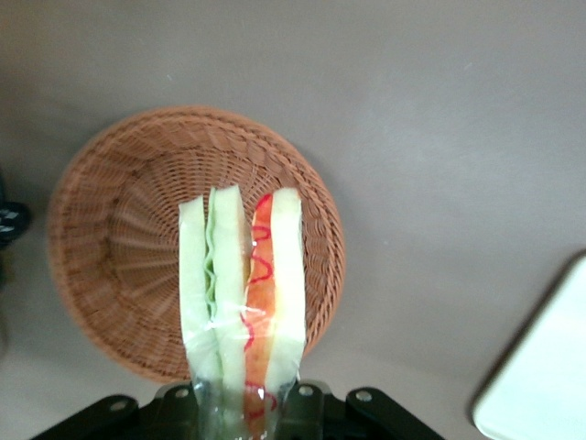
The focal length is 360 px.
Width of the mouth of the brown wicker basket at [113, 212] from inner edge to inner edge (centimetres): 26.3 cm
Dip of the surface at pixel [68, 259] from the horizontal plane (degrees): 55°
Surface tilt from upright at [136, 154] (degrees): 41°
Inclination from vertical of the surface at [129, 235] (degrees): 89°
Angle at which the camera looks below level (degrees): 77°
